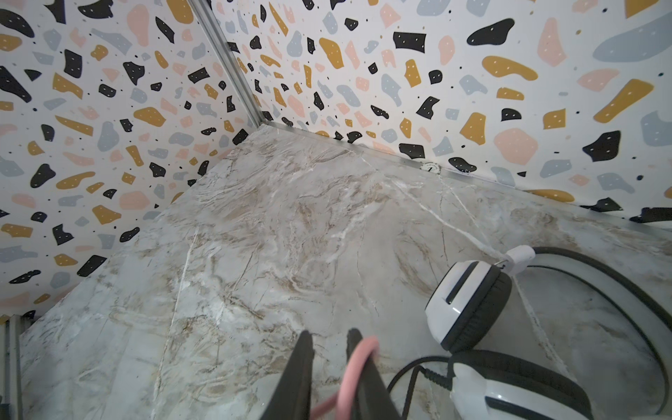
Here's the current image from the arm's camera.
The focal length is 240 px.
Q: Which way, and how far, should the hand shift sideways to be centered on the ear cup seen at 498,366, in inches?
A: 5.4 inches right
Q: How far away along the pointing direction is the ear cup seen at 498,366 from the gripper fingertips, in inches?
A: Approx. 2.1 inches
Q: How big a vertical shift, in the tool frame, aims the gripper at the ear cup seen at 498,366, in inches?
A: 4.1 inches down
